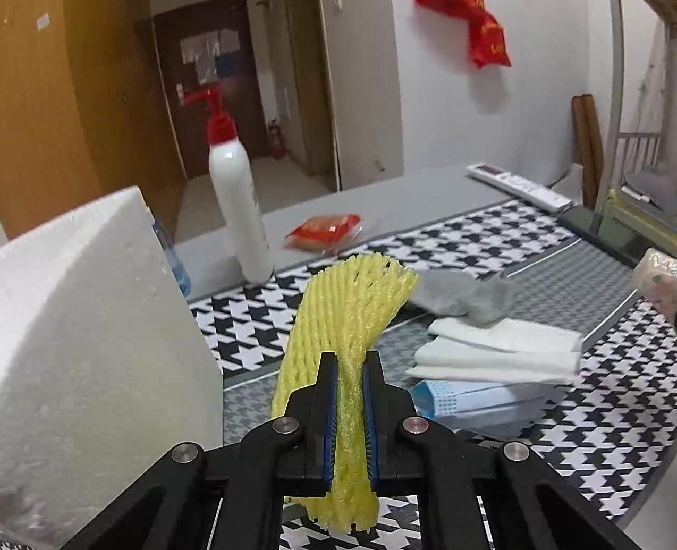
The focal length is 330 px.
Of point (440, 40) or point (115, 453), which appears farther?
point (440, 40)

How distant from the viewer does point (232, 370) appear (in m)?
0.250

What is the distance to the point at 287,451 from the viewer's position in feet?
0.236

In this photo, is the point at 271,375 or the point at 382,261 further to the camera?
the point at 271,375

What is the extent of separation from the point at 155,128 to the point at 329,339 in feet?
9.456

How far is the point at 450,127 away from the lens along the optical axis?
133.4cm

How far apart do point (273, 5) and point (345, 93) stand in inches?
69.03

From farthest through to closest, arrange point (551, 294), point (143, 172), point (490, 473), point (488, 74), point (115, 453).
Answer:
point (143, 172), point (488, 74), point (551, 294), point (115, 453), point (490, 473)

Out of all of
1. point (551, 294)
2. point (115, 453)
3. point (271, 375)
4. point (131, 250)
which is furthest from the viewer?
point (551, 294)

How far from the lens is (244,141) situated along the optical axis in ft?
11.350

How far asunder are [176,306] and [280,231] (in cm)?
25.9

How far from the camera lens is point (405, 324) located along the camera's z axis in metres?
0.268

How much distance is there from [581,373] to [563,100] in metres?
2.117

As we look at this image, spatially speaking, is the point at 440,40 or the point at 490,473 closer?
the point at 490,473

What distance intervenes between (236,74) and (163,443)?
3.829 metres

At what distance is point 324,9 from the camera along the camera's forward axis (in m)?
1.463

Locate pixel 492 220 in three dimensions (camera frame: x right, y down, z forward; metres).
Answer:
(0.202, -0.072, 0.392)

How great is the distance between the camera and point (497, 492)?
0.192 ft

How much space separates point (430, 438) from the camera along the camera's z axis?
72 millimetres

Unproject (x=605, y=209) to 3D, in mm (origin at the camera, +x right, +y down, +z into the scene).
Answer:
(1146, -288, 1042)

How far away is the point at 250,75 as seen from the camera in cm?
307.1

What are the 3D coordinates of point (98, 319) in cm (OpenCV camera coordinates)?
(-9.2, 1.7, 10.0)

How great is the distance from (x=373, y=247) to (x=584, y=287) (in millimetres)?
239
